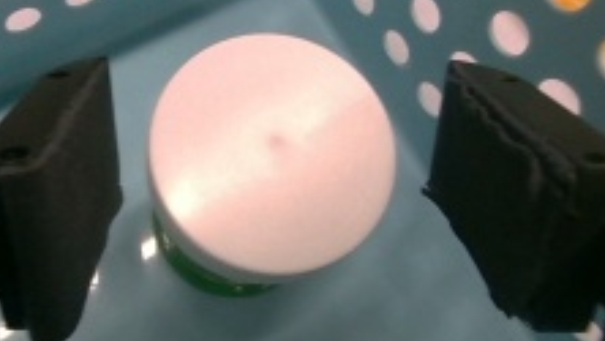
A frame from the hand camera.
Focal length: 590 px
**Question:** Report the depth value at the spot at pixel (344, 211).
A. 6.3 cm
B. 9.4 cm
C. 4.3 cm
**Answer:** B. 9.4 cm

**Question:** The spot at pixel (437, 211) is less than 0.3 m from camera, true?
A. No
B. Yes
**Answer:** B. Yes

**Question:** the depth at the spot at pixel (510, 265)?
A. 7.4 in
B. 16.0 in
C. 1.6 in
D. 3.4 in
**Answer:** D. 3.4 in

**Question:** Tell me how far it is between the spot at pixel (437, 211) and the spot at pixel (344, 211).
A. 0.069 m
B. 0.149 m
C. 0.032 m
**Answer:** A. 0.069 m

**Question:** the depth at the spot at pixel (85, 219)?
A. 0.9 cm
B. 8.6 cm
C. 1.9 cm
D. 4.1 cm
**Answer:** B. 8.6 cm

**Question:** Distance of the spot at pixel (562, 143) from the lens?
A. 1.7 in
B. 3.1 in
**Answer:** B. 3.1 in

